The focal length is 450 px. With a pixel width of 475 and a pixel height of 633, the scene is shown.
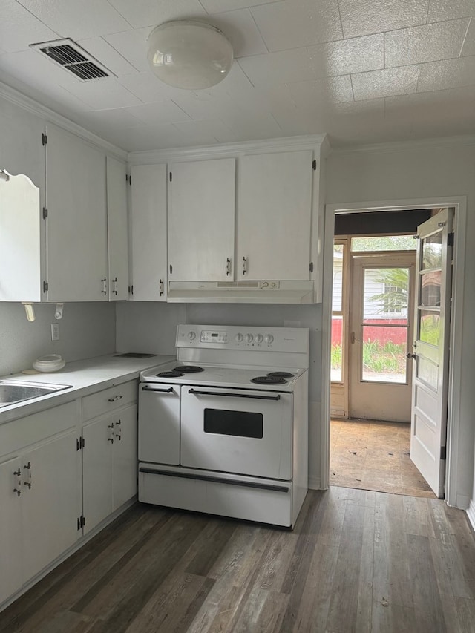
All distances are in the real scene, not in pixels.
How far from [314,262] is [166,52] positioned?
5.21 feet

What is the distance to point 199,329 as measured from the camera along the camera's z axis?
3.46m

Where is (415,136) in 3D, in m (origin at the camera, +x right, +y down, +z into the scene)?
(1.15, -1.16, 2.92)

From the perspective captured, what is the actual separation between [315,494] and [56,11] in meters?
3.09

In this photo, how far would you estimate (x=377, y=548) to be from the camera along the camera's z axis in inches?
99.7

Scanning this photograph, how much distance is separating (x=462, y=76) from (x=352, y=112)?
59cm

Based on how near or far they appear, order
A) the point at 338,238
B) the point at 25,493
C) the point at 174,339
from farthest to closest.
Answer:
the point at 338,238, the point at 174,339, the point at 25,493

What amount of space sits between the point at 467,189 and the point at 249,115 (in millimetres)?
1513

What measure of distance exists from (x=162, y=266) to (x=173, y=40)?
1.76m

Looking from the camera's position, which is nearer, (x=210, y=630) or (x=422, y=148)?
(x=210, y=630)

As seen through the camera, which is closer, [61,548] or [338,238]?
[61,548]

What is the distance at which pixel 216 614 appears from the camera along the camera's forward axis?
1993 mm

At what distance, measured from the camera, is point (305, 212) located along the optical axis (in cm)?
296

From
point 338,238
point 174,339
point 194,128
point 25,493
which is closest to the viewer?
point 25,493

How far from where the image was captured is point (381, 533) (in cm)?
270

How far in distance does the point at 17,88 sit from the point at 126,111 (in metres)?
0.56

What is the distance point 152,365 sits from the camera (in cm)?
318

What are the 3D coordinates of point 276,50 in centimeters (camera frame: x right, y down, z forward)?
(16, -111, 190)

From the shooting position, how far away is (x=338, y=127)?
2.77m

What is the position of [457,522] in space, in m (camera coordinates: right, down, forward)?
(1.36, 1.28, 2.81)

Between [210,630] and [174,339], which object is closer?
[210,630]

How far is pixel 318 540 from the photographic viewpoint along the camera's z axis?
261cm

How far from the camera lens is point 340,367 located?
5.31 m
